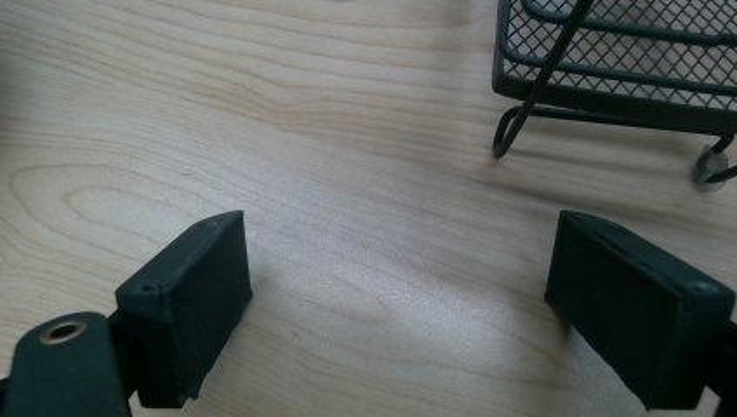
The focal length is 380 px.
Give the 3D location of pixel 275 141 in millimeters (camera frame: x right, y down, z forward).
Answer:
(-30, -22, 125)

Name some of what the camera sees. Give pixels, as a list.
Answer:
- black wire cutlery basket [626,52]

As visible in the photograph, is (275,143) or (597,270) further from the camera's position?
(275,143)

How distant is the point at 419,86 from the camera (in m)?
0.136

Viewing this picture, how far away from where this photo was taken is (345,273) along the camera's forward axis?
103 mm

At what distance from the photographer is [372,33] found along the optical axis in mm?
150

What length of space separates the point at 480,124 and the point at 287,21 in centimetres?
9.0

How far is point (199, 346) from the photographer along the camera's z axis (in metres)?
0.067

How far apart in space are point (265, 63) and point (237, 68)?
1.1 cm

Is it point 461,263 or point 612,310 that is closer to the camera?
point 612,310

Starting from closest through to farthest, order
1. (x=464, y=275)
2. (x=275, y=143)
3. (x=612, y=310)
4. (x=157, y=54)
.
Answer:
(x=612, y=310)
(x=464, y=275)
(x=275, y=143)
(x=157, y=54)

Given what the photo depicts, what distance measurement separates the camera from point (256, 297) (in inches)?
3.92

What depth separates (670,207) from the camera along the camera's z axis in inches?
4.38

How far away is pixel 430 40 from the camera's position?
0.148 metres

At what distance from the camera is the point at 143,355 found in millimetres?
61

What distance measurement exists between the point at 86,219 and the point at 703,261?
0.579ft

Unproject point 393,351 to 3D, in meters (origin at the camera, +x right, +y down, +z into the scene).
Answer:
(0.007, 0.035, 0.093)
